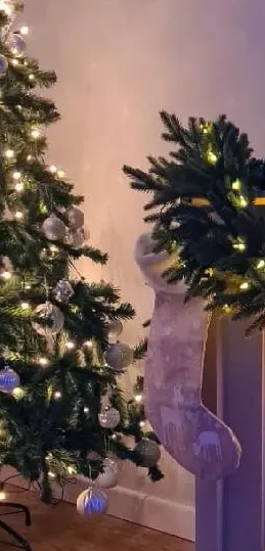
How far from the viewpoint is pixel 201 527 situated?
8.61 ft

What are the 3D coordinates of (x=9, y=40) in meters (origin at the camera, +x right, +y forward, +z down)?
(-0.34, 2.88, -0.65)

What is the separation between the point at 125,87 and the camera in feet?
10.8

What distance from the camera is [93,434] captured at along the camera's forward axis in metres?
2.96

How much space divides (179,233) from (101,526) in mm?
1279

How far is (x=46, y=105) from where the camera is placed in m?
2.90

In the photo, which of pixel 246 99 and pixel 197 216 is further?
pixel 246 99

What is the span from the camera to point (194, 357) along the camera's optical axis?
8.15ft

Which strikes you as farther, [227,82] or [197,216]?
[227,82]

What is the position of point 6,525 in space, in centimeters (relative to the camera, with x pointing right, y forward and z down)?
(-36, 302, 72)

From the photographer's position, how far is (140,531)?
322 centimetres

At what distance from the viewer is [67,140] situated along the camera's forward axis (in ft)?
11.6

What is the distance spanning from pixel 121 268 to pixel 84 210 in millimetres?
264

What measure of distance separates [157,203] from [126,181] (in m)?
0.95

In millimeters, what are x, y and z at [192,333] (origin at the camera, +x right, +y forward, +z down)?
(144, 2478, 139)

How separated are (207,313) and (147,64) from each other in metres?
1.06

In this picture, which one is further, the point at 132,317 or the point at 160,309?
the point at 132,317

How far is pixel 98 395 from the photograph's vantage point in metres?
2.90

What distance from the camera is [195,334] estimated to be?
248cm

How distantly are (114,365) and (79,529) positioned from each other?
62 cm

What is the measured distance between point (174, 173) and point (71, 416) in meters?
0.85
